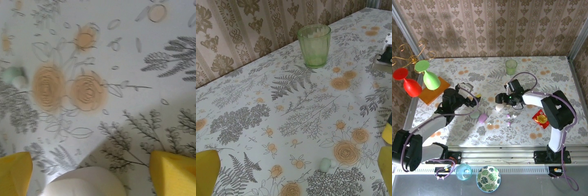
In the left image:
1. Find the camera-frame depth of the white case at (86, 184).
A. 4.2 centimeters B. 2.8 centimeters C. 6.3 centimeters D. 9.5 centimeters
D
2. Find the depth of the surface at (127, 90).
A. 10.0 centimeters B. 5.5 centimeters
A
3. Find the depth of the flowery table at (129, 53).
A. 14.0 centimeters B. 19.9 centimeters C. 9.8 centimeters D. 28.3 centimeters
C
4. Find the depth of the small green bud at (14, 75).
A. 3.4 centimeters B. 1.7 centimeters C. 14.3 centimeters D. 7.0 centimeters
C
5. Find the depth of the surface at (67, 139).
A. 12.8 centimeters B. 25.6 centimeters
A
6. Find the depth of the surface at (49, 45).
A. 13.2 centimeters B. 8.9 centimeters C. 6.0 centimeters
A
